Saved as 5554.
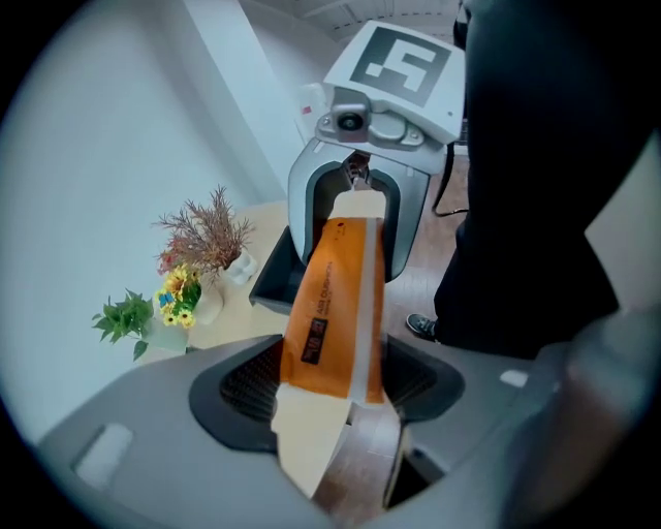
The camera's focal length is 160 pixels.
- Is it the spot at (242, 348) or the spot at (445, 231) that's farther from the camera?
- The spot at (445, 231)
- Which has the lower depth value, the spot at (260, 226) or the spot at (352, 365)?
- The spot at (352, 365)
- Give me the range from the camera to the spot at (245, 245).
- Approximately 22.7 inches
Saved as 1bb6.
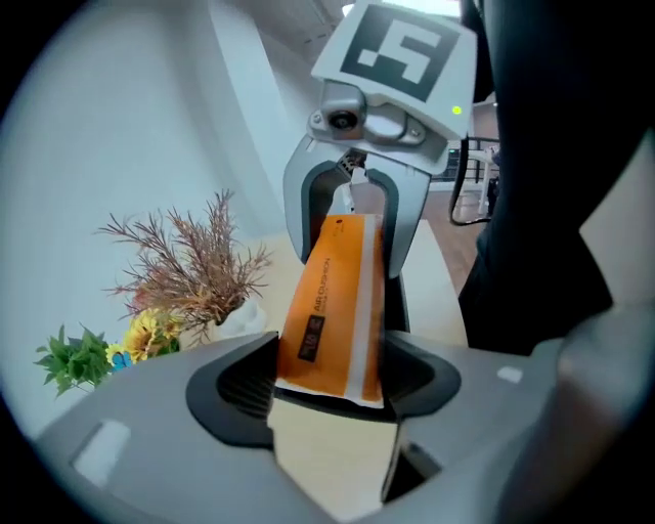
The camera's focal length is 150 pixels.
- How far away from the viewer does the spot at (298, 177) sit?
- Approximately 4.6 inches
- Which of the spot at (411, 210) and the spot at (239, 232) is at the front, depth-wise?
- The spot at (411, 210)
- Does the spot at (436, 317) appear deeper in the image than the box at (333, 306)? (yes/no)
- Yes
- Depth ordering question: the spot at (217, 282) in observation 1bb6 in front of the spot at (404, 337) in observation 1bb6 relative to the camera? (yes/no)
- No
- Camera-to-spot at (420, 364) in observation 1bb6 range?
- Approximately 1.8 inches
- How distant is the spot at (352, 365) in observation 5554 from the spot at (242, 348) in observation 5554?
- Approximately 2.2 inches
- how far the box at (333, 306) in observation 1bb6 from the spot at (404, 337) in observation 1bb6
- Approximately 2.0 inches
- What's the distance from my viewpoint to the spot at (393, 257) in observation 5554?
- Approximately 4.7 inches
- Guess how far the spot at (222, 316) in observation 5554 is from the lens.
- Approximately 15.5 inches
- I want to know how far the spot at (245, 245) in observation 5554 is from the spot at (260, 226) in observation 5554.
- Approximately 4.4 inches
